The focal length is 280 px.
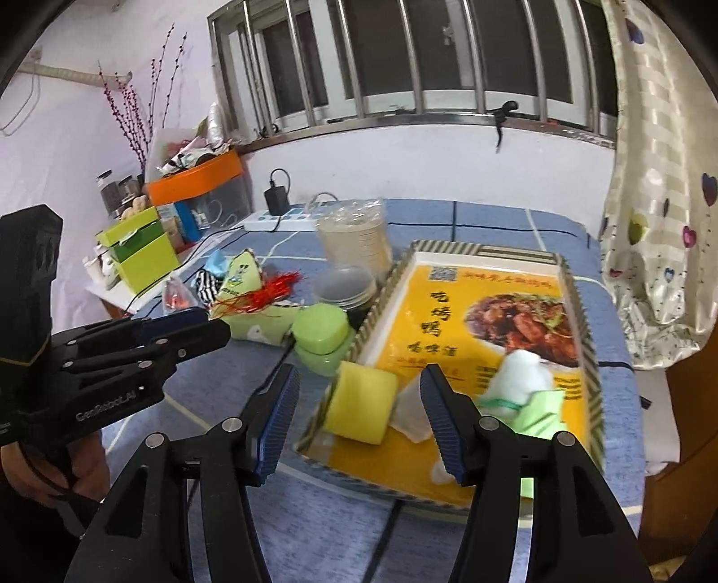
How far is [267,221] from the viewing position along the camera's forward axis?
0.619m

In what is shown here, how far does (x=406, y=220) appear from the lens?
0.531m

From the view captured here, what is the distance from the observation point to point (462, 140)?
0.495 m

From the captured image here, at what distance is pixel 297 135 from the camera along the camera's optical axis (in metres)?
0.625

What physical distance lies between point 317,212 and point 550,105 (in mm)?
629

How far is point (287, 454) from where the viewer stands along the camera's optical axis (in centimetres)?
20.4

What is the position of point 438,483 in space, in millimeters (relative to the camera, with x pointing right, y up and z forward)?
(59, -132, 162)

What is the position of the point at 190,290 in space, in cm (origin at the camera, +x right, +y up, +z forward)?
(-31.6, 1.9, 45.6)

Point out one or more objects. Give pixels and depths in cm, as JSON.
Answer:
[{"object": "orange bin", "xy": [198, 179], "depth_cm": 56.0}, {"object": "yellow sponge", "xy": [361, 402], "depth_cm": 20.2}, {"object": "green box", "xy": [139, 255], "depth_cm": 48.9}, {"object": "yellow tray", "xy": [575, 306], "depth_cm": 24.2}]

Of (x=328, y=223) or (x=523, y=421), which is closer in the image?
(x=523, y=421)

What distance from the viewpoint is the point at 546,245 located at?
38.7 centimetres

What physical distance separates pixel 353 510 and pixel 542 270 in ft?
1.205

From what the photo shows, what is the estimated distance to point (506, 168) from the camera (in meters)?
0.490

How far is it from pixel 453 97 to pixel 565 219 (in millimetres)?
381

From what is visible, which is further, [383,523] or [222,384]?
[222,384]

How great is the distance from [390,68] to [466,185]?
359mm

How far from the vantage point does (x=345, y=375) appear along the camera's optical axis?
21.9 cm
